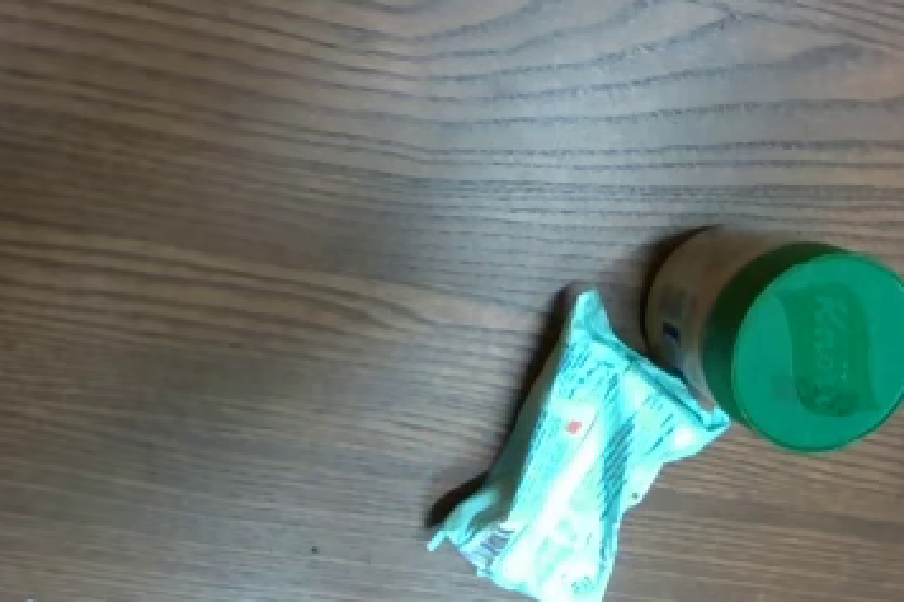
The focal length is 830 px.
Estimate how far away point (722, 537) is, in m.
0.371
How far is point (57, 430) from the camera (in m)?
0.319
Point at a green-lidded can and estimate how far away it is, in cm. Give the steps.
Position in the image: (785, 326)
Edge pixels: (738, 420), (826, 245)
Size in the image = sqrt((826 - 738)^2 + (420 - 245)^2) = 196 px
Physical size: about 5.9 cm
Depth = focal length * physical size / size in the image = 830 * 5.9 / 196 = 25.0 cm
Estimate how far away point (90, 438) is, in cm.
32.1
